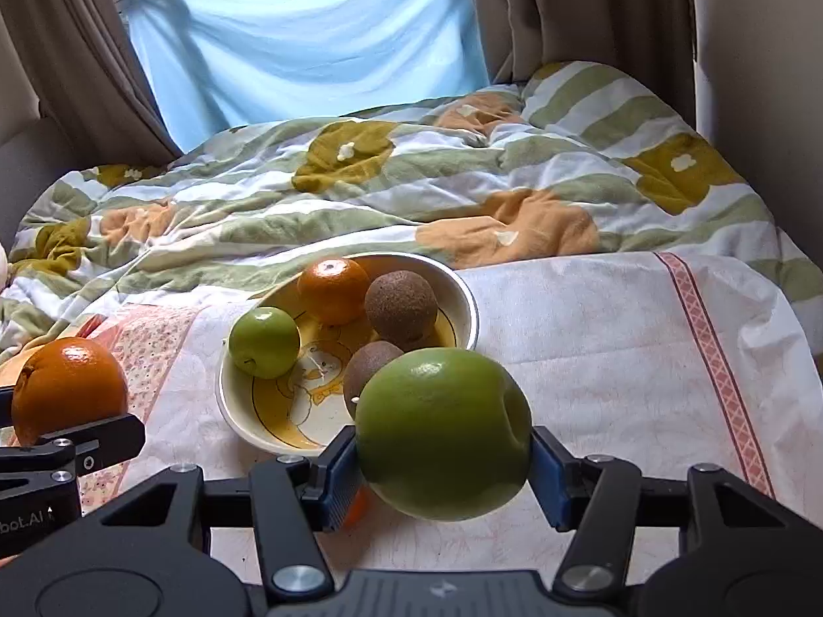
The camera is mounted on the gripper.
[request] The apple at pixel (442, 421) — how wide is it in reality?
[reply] My estimate is 4.3 cm.
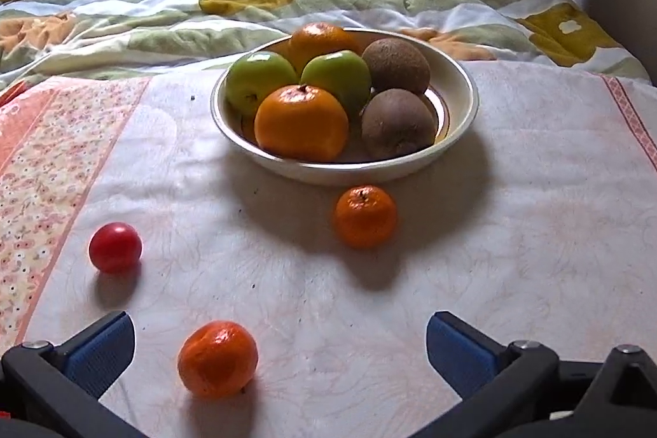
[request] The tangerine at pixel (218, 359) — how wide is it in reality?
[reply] My estimate is 3.7 cm.
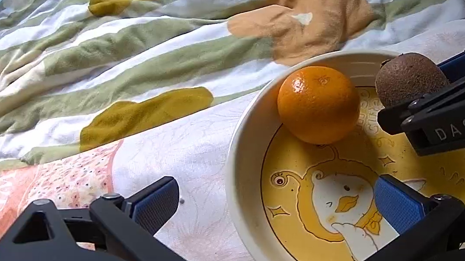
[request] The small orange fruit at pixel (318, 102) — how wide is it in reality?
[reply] My estimate is 5.7 cm.
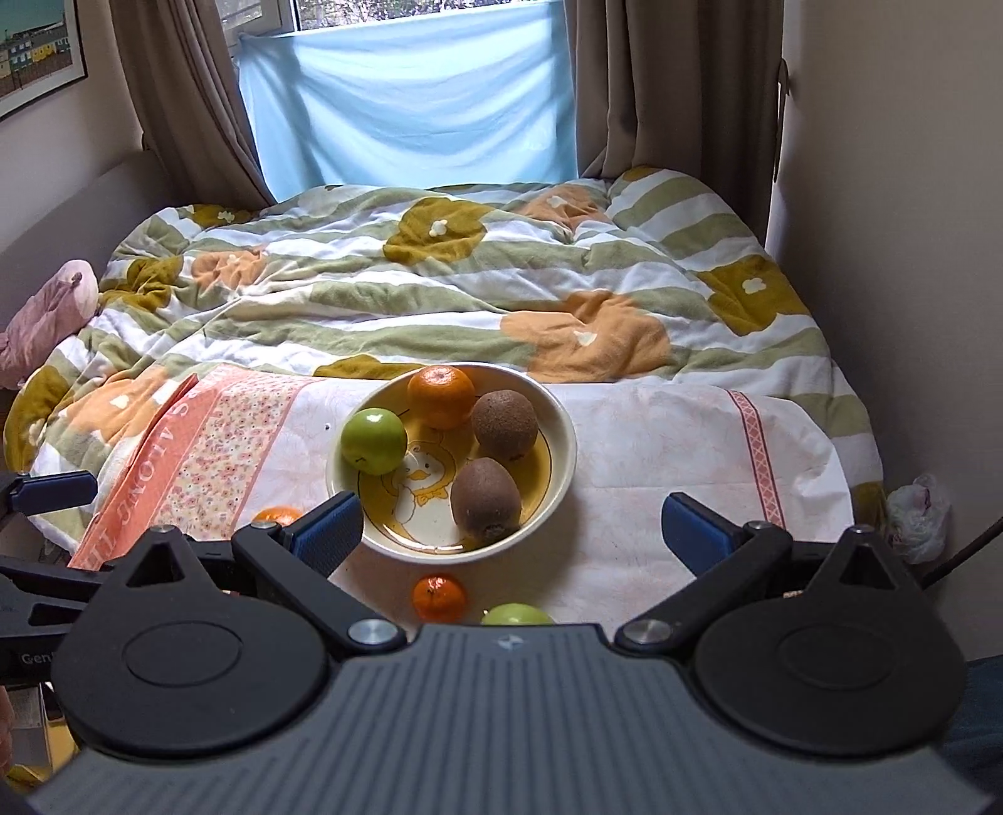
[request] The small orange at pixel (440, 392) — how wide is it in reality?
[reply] My estimate is 6.0 cm.
